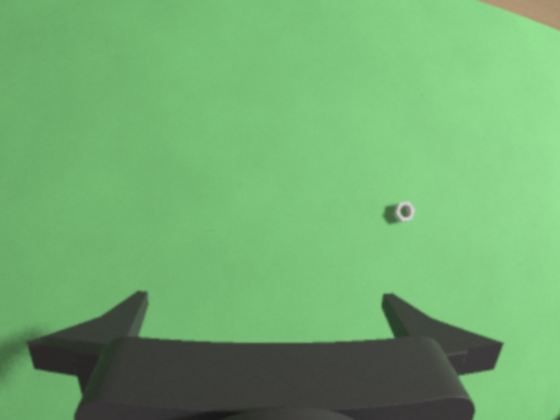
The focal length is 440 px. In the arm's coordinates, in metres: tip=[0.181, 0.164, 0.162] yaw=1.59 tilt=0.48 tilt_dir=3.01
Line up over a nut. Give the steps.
Nut: pixel (408, 212)
Spot straight below the gripper: (241, 284)
Error right in the picture ≈ 0.116 m
Error up in the picture ≈ 0.048 m
Picture right, in the arm's axes = (cos(yaw), sin(yaw)) = (cos(1.59), sin(1.59)) = (-0.019, 1.000)
Picture up, in the arm's axes = (-sin(yaw), cos(yaw)) = (-1.000, -0.019)
Move = error right × picture right + error up × picture up = 0.116 × (-0.019, 1.000) + 0.048 × (-1.000, -0.019) = (-0.050, 0.115) m
Goal = tip + move = (0.181, 0.164) + (-0.050, 0.115) = (0.131, 0.279) m
Length of the move = √((-0.050)² + 0.115²) = 0.125 m
Lined up to begin with (within 0.02 m)? 0.125 ≥ 0.02, so no
